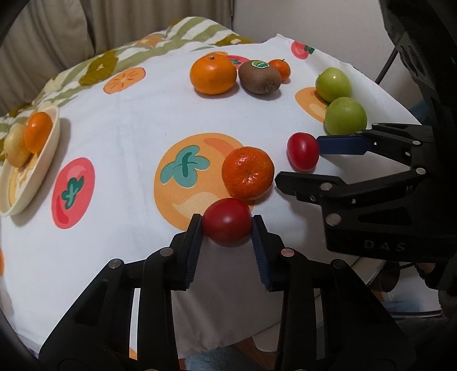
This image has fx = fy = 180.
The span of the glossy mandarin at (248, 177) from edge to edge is 0.039 metres.
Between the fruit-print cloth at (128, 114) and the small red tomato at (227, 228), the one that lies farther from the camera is the fruit-print cloth.
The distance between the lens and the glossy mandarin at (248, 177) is 0.121 metres.
